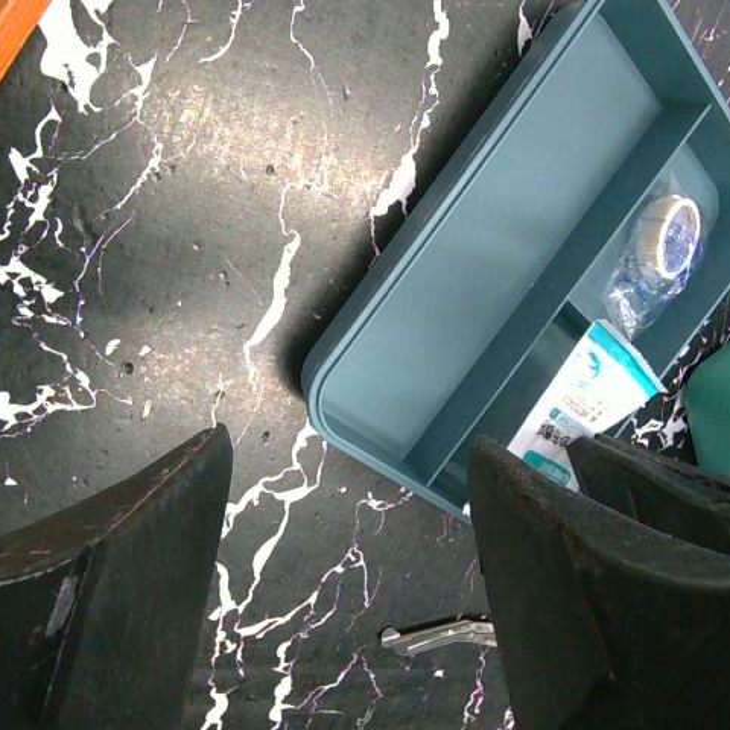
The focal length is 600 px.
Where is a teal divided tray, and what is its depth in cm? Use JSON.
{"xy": [443, 350], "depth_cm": 27.4}
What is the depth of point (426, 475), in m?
0.27
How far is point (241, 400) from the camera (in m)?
0.25
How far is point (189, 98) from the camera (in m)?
0.20
